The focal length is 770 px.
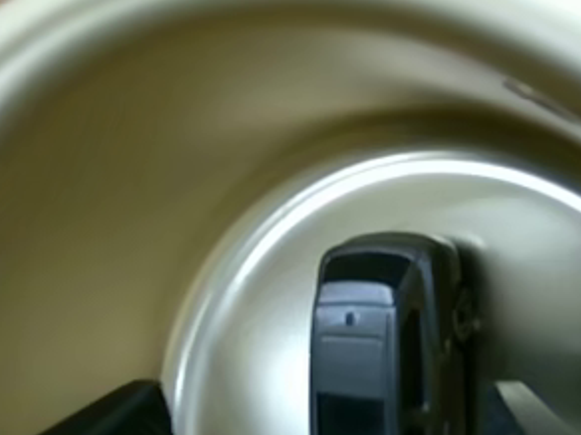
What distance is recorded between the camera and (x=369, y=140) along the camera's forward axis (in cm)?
14.5

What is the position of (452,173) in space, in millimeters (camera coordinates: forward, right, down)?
(142, 31, -8)

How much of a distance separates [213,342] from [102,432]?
2.54 inches

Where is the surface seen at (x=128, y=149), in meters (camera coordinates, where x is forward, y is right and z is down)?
(0.134, -0.026, -0.011)

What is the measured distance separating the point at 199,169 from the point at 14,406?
0.178 ft

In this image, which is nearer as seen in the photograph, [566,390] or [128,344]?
[566,390]

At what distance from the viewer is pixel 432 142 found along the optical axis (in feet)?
0.463

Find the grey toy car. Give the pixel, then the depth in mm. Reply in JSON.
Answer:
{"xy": [388, 424], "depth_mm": 116}

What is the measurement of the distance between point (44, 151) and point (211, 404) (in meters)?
0.074

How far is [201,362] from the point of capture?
175 millimetres

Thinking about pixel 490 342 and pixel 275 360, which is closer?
pixel 490 342

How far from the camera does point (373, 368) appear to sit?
11.7cm

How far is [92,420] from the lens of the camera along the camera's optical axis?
113 mm

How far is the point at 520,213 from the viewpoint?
13.6 cm

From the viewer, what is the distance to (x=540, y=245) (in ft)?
0.438

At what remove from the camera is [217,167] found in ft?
0.484
